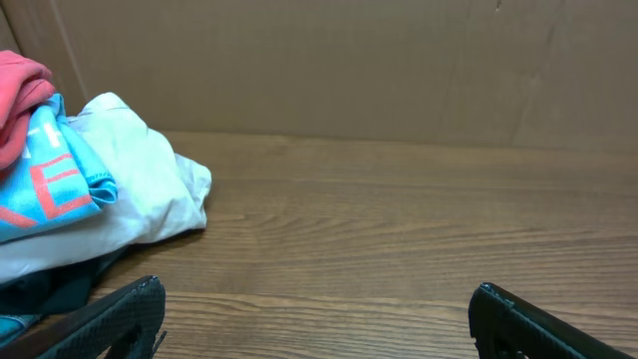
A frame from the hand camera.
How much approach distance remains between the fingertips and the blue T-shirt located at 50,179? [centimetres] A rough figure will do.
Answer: Approximately 14 cm.
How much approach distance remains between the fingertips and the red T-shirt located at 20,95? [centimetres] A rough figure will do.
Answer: Approximately 21 cm.
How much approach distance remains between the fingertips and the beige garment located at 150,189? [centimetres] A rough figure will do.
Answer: Approximately 21 cm.
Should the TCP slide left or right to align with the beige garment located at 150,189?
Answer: Left.
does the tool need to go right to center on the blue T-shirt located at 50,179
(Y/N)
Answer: N.
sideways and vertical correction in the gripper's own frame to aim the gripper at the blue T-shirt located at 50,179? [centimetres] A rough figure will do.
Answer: Left by 20 cm / down by 3 cm.
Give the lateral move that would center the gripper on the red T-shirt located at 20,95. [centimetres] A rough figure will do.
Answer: Left by 26 cm.
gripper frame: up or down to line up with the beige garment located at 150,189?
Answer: Down.
